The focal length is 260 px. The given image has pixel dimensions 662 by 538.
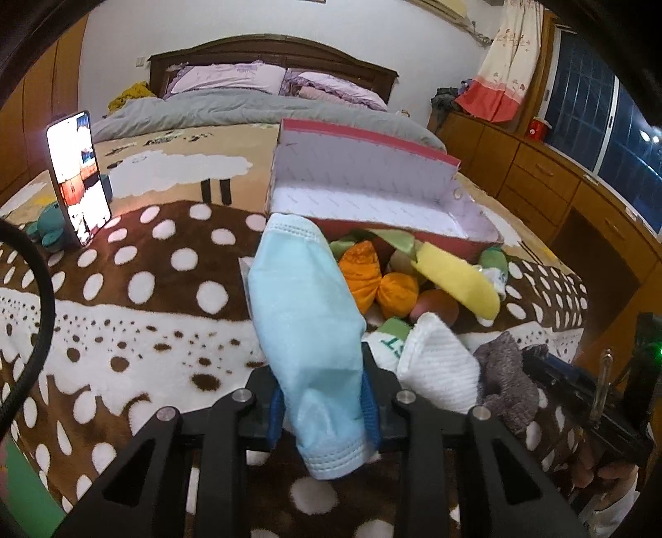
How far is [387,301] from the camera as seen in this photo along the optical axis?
0.614 feet

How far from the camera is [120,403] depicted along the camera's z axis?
10.9 centimetres

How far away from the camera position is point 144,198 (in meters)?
0.261

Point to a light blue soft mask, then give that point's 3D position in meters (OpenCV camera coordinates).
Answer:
(301, 323), at (-0.007, 0.015, 0.094)

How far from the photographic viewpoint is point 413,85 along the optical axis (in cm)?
165.4

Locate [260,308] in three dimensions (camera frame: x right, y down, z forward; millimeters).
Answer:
(-23, 10, 97)

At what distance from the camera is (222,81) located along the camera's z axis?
1.017m

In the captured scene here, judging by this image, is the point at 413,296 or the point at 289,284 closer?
the point at 289,284

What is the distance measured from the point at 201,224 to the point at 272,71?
154.8 centimetres

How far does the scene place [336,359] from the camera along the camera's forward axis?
0.299ft

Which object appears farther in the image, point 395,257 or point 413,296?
point 395,257

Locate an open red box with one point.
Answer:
[372, 194]

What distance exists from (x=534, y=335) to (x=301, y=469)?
0.280 meters

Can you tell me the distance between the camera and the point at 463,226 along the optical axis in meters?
0.331

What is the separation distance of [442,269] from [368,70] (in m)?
2.268

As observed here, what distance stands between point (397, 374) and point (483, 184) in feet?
6.049

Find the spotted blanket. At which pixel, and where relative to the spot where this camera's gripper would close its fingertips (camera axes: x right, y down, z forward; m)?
(145,323), offset (-0.128, -0.005, 0.021)

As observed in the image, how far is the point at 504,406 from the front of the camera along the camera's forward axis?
0.118m

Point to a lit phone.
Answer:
(78, 174)

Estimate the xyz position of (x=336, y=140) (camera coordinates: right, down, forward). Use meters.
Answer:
(0.022, -0.188, 0.296)

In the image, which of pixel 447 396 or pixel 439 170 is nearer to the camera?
pixel 447 396
